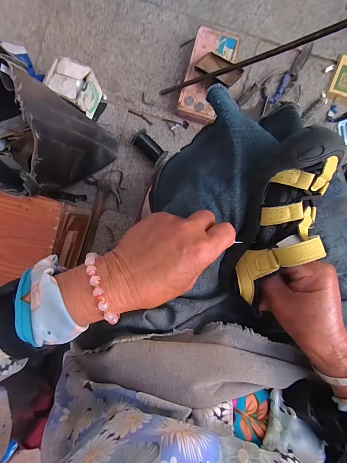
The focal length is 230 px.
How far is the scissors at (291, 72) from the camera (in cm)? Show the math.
Edges: (311, 43), (272, 106)
Real size across the line of sight ≈ 21.2 cm
Size in pixels = √((311 - 272)² + (106 - 43)²) = 74 px
Distance = focal length × real size / size in pixels = 230 × 21.2 / 74 = 65.9 cm
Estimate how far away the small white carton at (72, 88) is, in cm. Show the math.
Edges: (52, 64), (100, 101)
Real size across the line of sight ≈ 16.5 cm
Size in pixels = √((100 - 52)² + (101 - 64)²) = 61 px
Distance = focal length × real size / size in pixels = 230 × 16.5 / 61 = 62.2 cm
